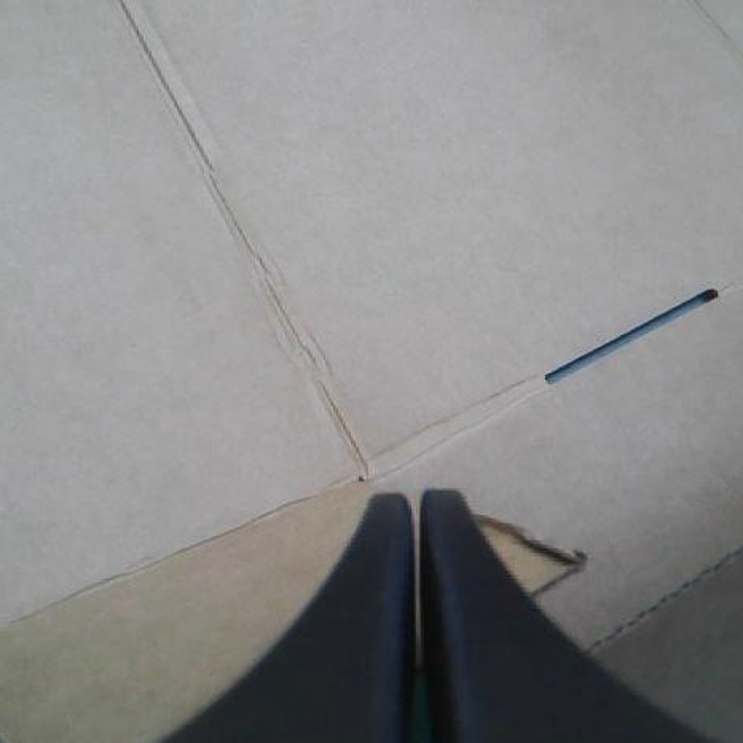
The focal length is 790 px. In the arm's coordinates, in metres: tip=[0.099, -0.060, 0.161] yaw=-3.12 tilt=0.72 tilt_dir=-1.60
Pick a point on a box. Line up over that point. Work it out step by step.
Box: at (432, 209)
Spot straight below the gripper: (403, 588)
Offset right in the picture: about 0.012 m
Offset up in the picture: about 0.115 m
Picture right, in the arm's axes = (cos(yaw), sin(yaw)) = (cos(-3.12), sin(-3.12)) = (-1.000, -0.022)
Picture up, in the arm's axes = (-sin(yaw), cos(yaw)) = (0.022, -1.000)
Move = offset right * picture right + offset up * picture up = 0.012 * (-1.000, -0.022) + 0.115 * (0.022, -1.000) = (-0.009, -0.115) m
New position = tip + move = (0.099, -0.060) + (-0.009, -0.115) = (0.090, -0.175) m
Distance to move = sqrt((-0.009)^2 + (-0.115)^2) = 0.115 m
Lined up to begin with (within 0.02 m)? 0.115 >= 0.02, so no
